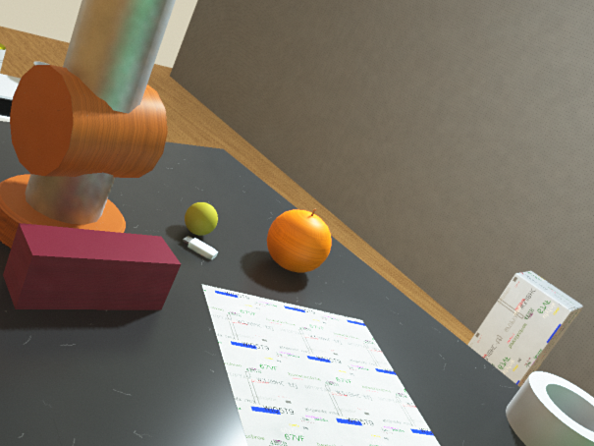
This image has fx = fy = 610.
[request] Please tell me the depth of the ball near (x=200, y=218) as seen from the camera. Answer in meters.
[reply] 0.730 m
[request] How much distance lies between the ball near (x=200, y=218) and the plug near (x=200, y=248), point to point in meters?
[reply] 0.041 m
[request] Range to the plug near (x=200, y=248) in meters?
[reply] 0.708 m
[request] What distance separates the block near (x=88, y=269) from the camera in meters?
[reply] 0.507 m
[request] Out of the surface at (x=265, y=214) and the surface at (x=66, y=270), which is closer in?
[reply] the surface at (x=66, y=270)
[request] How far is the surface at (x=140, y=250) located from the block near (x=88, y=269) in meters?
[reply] 0.056 m
